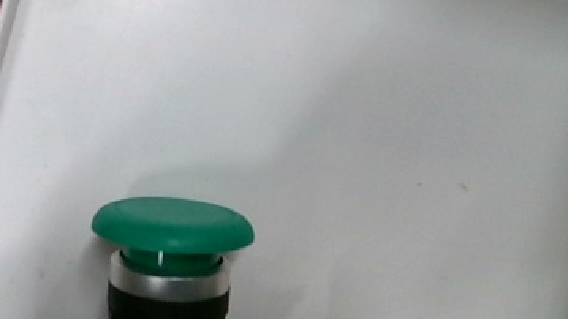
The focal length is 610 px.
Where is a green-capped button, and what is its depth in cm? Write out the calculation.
Position in the image: (166, 236)
Opposite edges: (103, 236), (253, 236)
Size in pixels = 253 − 103 = 150 px
True size ≈ 3.4 cm
Distance from the camera = focal length × true size / size in pixels = 610 × 3.4 / 150 = 13.8 cm
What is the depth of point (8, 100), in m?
0.16
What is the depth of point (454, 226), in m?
0.17
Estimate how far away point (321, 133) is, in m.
0.17
